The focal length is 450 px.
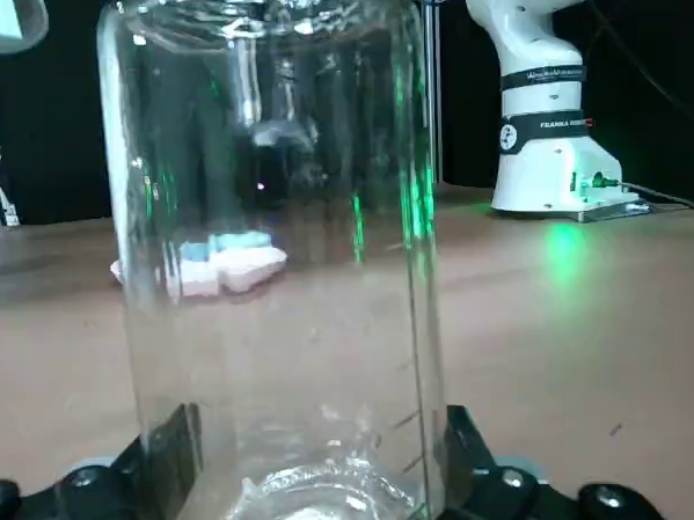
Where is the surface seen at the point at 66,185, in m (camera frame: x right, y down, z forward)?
(-0.689, -0.182, 1.093)

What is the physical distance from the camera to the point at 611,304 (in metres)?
0.33

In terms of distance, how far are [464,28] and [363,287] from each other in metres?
1.23

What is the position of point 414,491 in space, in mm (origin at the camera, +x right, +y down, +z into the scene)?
(18, 63, 120)

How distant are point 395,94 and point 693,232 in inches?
22.67

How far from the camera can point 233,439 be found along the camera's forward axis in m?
0.11

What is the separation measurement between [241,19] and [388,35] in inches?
1.27

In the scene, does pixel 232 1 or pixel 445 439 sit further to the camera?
pixel 445 439

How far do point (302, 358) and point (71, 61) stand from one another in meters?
1.22

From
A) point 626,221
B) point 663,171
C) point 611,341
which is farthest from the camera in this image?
point 663,171

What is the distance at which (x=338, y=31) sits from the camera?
9.9 centimetres

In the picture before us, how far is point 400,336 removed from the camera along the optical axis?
11.7cm

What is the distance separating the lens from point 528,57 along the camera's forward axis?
63.2 centimetres

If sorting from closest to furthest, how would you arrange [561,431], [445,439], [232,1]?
[232,1] < [445,439] < [561,431]

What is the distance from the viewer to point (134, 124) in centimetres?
9.8

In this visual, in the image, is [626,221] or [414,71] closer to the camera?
[414,71]

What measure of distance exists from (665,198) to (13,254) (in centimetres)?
101.9

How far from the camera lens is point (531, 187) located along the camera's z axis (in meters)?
0.65

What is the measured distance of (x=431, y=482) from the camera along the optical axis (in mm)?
126

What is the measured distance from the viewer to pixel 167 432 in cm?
10.8

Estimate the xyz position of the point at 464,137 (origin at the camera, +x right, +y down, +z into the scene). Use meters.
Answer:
(0.315, -0.331, 1.220)

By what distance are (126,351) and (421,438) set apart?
0.25 meters

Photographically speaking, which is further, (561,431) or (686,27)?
(686,27)
